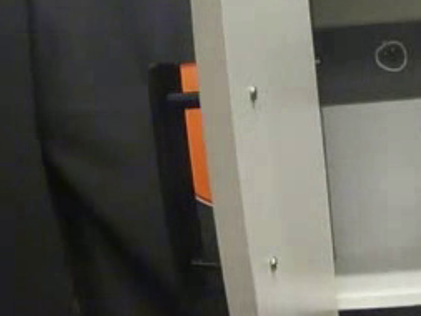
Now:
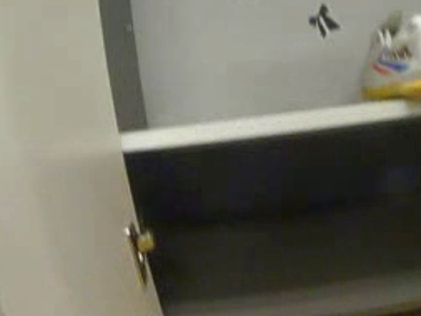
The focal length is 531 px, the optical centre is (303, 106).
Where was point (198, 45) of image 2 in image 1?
[390, 185]
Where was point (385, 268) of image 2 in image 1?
out of view
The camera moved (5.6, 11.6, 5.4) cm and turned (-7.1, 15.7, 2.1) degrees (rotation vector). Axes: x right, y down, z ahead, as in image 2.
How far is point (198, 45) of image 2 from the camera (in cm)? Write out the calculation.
In image 1: (390, 185)
Lens distortion: too large to triangulate
Depth: about 65.5 cm
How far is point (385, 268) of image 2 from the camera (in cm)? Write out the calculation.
In image 1: out of view, so can't triangulate
Depth: about 53.6 cm
